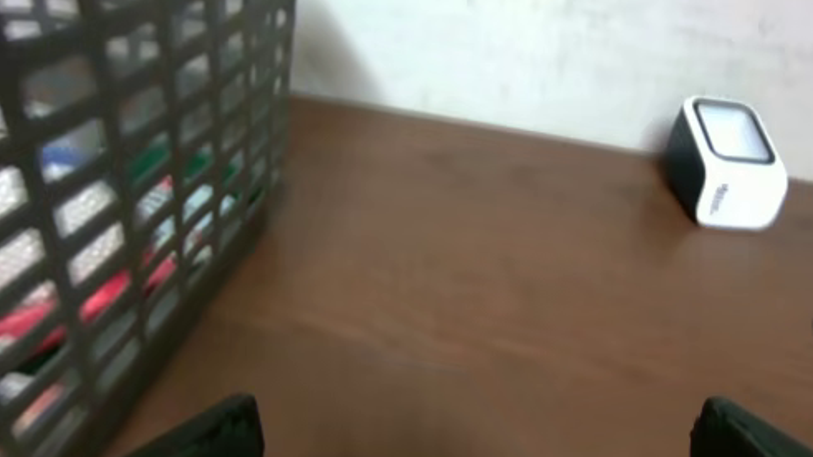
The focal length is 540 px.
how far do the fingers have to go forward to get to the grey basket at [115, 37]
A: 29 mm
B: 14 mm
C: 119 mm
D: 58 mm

C

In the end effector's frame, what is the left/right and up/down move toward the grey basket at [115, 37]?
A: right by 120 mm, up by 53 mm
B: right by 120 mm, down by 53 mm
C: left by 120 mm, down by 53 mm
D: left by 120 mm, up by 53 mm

D

